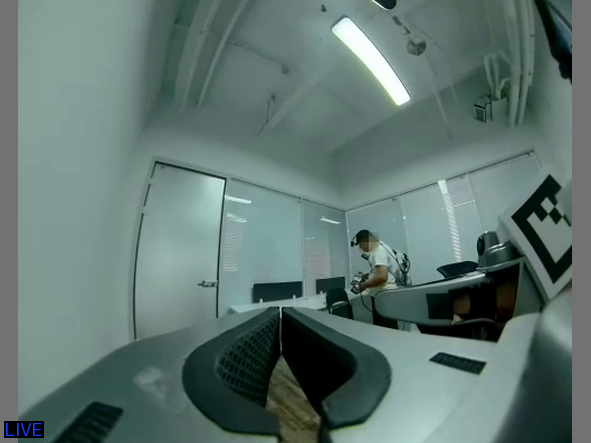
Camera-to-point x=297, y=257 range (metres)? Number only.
2.55

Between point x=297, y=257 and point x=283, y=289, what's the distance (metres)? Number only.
0.55

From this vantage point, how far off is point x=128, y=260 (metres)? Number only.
1.16

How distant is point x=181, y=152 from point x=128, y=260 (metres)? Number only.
1.39

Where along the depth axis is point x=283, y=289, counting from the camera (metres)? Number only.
2.23

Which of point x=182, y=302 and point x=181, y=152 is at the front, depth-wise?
point x=182, y=302

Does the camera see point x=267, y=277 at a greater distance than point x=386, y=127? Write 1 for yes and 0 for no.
0

